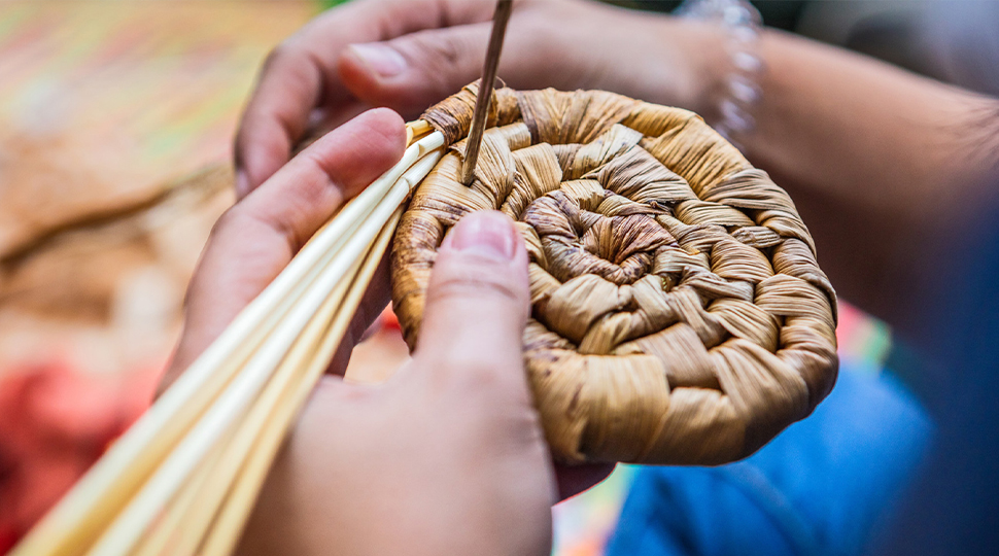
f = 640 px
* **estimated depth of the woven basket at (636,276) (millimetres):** 140
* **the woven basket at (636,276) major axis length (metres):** 0.105
